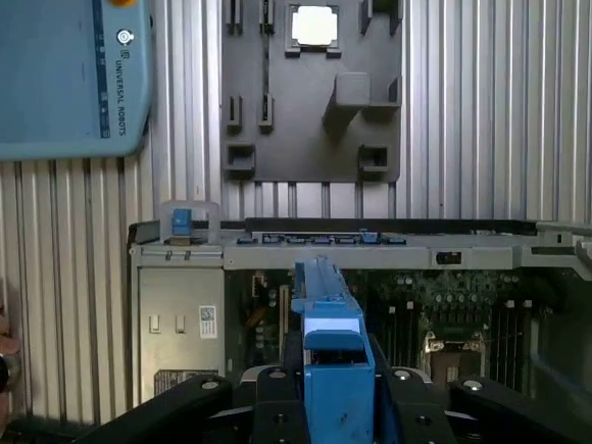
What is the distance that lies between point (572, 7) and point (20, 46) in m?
0.628

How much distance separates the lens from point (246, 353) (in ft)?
1.398

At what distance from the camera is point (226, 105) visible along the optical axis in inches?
17.89

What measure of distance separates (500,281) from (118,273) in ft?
1.469

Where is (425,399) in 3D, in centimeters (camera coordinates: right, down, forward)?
(3.1, 4.3, 9.6)

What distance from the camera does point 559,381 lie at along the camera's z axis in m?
0.415

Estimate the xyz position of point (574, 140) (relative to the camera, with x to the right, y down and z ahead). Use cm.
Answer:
(33.3, -9.8, 47.3)

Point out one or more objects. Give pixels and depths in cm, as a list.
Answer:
- blue control tablet [61,65]: 43.0 cm

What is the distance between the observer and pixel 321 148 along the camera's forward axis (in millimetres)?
467

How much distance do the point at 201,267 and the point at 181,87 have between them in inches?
9.95

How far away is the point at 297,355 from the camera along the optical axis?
0.130 meters

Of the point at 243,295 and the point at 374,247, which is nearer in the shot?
the point at 374,247

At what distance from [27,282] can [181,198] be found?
216 millimetres

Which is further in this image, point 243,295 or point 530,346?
point 530,346

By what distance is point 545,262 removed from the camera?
324 mm

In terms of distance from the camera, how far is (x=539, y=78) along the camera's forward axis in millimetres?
471

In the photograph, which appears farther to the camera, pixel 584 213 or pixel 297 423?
pixel 584 213

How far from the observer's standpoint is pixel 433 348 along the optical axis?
0.459 meters
